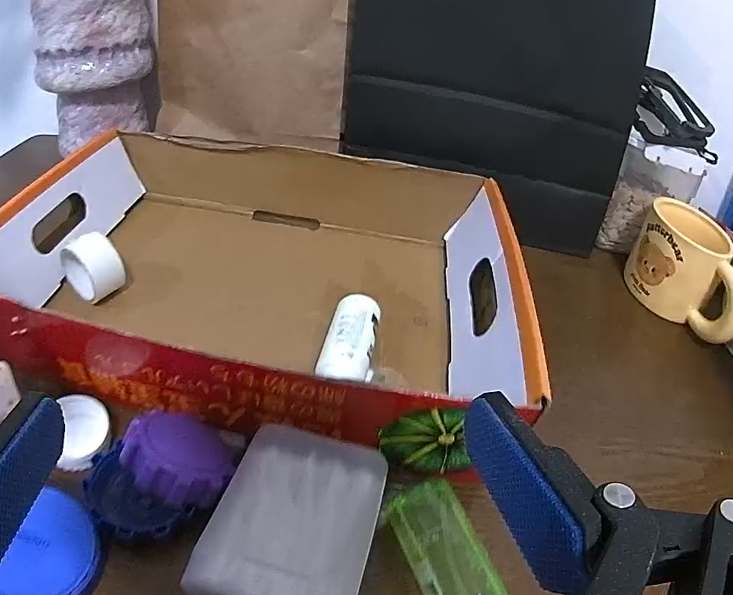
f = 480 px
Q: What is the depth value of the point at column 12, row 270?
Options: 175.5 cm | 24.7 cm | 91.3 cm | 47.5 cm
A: 24.7 cm
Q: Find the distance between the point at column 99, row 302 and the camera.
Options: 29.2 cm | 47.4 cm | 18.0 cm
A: 29.2 cm
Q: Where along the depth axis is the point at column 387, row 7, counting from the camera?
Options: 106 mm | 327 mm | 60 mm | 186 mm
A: 327 mm
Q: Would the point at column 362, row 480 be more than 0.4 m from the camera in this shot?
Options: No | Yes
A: No
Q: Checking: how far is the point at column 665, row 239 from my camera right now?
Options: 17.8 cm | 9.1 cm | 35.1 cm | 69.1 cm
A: 35.1 cm
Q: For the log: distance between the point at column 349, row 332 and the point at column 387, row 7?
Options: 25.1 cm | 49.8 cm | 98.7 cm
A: 25.1 cm
